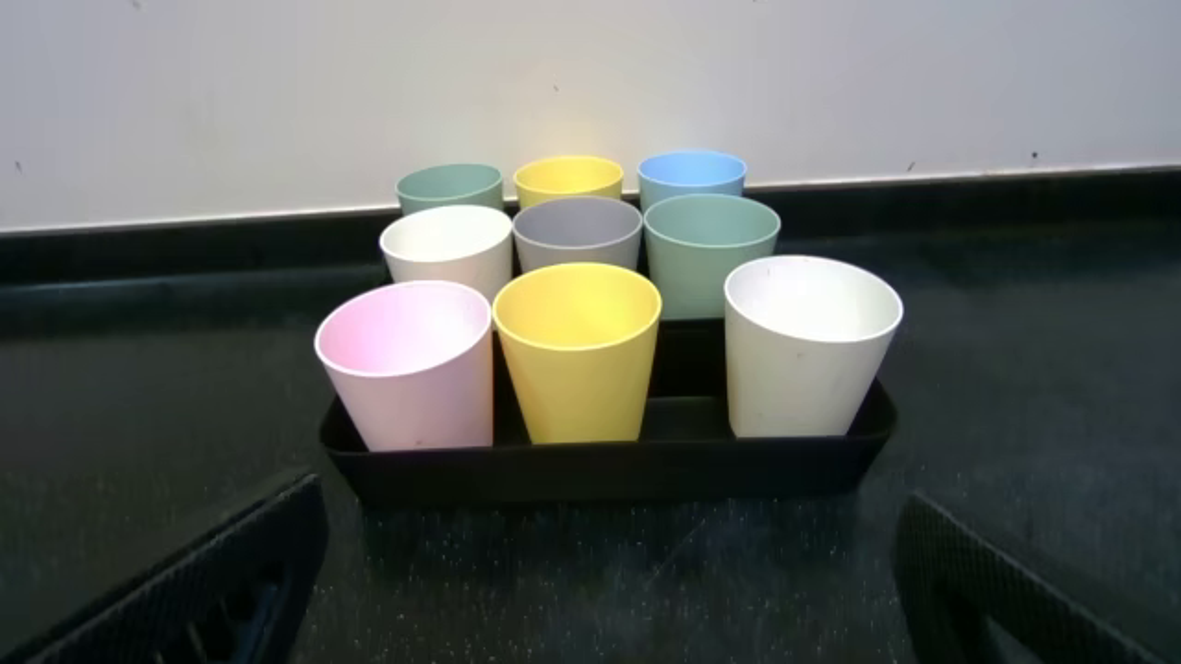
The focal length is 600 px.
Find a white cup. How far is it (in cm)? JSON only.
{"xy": [814, 310], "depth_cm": 29.6}
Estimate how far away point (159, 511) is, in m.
0.300
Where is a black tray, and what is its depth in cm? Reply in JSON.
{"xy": [687, 462], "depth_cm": 27.3}
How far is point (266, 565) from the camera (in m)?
0.080
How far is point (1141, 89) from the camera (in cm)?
49.8
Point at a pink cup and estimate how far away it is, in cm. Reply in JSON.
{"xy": [403, 340], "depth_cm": 29.2}
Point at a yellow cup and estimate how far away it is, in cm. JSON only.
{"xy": [576, 310], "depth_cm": 30.8}
